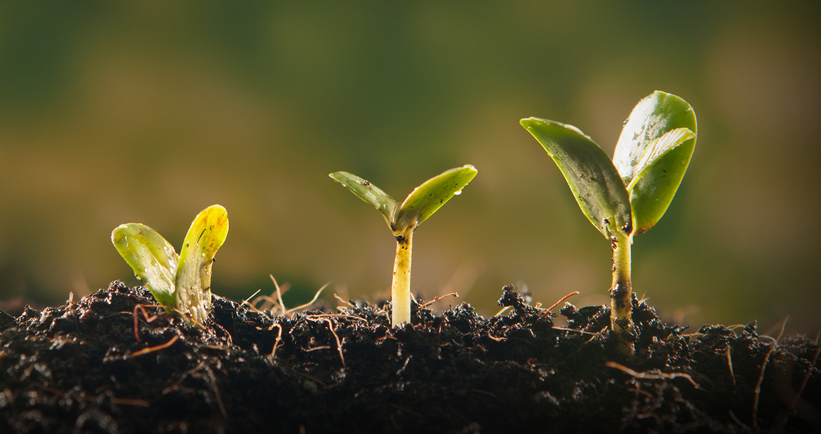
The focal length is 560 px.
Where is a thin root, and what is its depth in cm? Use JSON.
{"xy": [762, 374], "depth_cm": 11.6}
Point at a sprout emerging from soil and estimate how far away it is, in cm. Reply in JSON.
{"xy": [624, 182], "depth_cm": 12.3}
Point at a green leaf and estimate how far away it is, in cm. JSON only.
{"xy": [654, 154], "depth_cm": 11.8}
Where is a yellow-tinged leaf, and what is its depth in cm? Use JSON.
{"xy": [199, 262], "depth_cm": 13.2}
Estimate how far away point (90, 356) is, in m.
0.113
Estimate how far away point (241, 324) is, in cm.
14.2
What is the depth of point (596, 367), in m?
0.123
